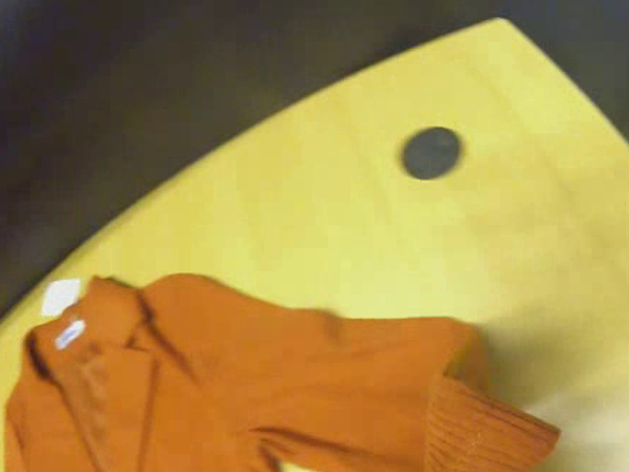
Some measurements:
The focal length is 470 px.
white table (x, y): Not in this picture
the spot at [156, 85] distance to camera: 0.37 m
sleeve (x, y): [341, 383]
